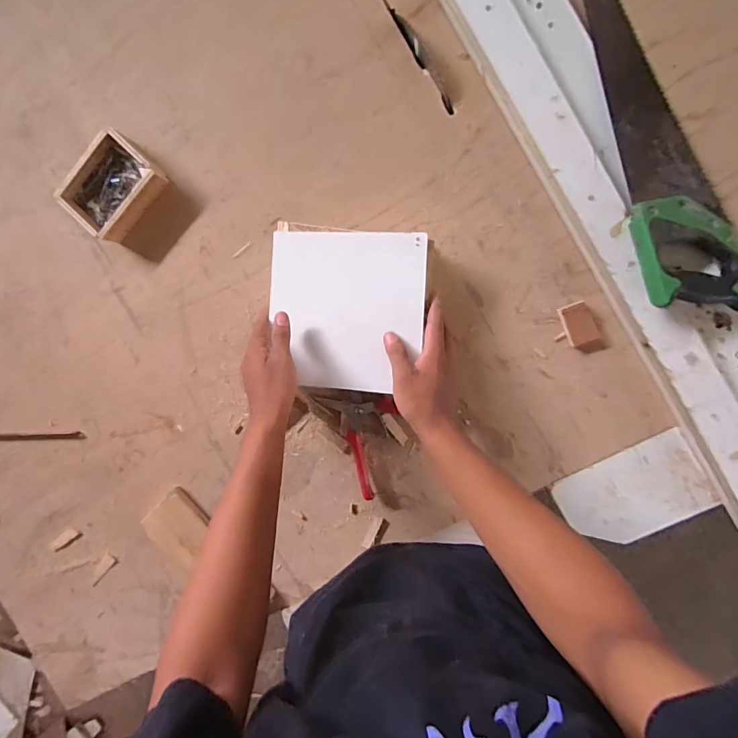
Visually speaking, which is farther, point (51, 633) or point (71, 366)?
point (51, 633)

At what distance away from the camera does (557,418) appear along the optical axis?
0.602 meters

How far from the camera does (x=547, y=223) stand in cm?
56.4

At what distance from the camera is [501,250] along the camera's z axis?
570mm

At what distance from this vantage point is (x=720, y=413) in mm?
561

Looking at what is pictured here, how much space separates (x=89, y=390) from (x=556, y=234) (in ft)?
2.366

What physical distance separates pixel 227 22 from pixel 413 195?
351mm

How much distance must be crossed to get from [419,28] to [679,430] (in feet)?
2.043

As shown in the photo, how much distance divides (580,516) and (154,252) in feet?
2.312

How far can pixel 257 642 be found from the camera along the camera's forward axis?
0.389m

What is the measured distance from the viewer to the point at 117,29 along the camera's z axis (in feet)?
1.733

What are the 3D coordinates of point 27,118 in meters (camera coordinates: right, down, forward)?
(-0.510, -0.374, 0.546)

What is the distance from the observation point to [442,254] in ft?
1.889

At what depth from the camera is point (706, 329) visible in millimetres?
545

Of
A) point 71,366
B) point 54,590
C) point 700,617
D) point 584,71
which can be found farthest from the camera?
point 700,617

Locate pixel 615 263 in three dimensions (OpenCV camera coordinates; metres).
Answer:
(0.296, -0.134, 0.540)

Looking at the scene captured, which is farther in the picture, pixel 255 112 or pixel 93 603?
pixel 93 603

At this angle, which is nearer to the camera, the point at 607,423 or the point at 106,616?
the point at 607,423

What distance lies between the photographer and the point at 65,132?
0.554m

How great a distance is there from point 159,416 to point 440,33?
0.669 metres

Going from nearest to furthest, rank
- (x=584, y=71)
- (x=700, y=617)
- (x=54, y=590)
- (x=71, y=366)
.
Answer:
(x=584, y=71), (x=71, y=366), (x=54, y=590), (x=700, y=617)

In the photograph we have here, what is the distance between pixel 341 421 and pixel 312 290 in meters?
0.200

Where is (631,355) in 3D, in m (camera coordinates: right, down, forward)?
(0.334, -0.022, 0.583)
